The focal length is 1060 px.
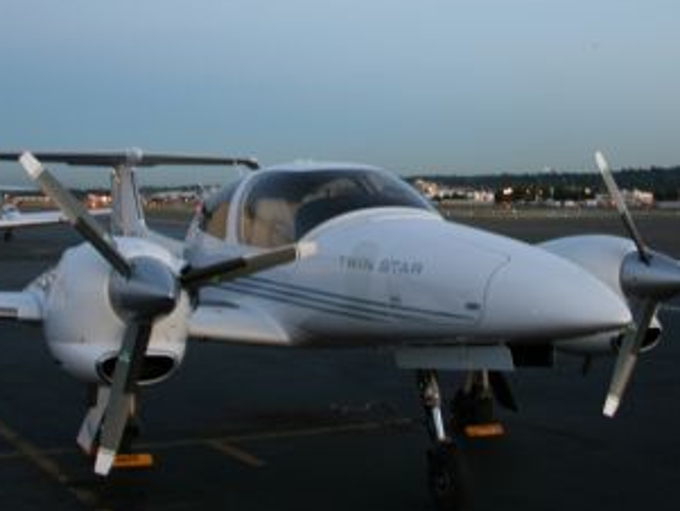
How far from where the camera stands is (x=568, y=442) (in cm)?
1020

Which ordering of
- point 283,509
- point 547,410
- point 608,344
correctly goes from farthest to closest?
point 547,410, point 608,344, point 283,509

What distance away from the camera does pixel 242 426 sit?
10.9 metres

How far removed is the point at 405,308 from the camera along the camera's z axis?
7884mm

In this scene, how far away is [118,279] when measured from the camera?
7820 millimetres

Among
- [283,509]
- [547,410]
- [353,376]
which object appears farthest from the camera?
[353,376]

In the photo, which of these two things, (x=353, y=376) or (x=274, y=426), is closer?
(x=274, y=426)

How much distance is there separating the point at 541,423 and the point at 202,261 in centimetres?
387

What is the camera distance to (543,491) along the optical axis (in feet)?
27.7

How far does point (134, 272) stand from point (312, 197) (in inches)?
81.9

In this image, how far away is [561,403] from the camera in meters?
12.2

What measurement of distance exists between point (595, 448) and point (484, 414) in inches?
48.8

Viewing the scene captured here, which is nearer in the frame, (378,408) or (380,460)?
(380,460)

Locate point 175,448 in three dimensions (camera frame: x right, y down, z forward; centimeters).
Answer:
(-151, 176, 986)

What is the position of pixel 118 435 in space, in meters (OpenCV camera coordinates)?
(-1.60, 1.29, 7.76)

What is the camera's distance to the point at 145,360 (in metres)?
7.96

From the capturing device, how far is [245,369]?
1449cm

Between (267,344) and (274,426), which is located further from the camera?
(274,426)

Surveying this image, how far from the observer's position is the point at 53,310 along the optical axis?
26.9ft

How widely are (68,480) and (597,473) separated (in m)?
4.34

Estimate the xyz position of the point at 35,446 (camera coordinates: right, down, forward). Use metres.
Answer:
(-2.80, 1.74, 9.86)

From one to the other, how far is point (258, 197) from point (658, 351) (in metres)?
8.67

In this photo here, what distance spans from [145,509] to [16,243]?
42211 mm
